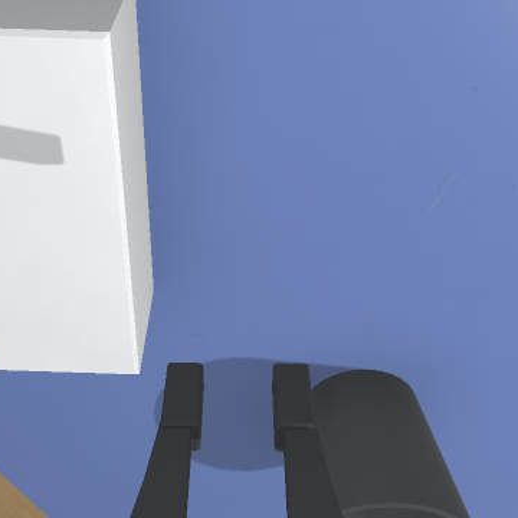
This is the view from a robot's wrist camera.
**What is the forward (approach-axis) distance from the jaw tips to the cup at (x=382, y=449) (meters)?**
0.079

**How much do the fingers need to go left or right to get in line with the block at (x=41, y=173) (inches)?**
2.3 left

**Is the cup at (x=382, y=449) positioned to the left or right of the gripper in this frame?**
right

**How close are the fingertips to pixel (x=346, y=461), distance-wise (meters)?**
0.156

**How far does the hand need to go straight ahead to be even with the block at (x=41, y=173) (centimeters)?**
7.7

